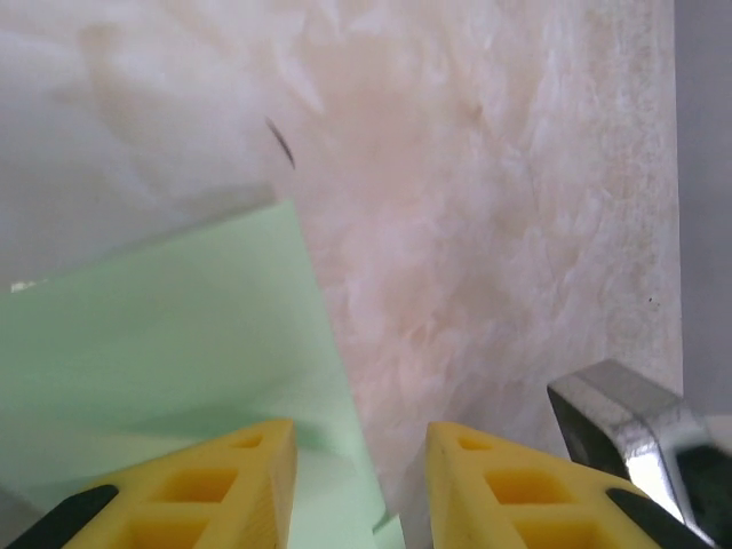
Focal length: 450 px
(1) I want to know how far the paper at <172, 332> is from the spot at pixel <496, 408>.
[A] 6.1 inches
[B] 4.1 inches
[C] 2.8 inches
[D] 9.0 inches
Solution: A
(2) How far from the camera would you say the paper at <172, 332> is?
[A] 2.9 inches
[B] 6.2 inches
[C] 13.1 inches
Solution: A
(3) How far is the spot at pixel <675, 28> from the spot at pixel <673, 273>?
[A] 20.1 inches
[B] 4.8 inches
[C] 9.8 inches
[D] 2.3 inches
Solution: C
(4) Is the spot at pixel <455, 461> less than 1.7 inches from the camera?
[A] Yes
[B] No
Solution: B
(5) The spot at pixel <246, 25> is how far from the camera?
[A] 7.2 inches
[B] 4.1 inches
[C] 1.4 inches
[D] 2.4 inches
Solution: B
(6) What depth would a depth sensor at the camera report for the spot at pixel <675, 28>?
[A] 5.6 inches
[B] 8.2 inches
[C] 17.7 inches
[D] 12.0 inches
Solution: C
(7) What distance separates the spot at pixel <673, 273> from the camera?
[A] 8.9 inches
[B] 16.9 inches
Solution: B
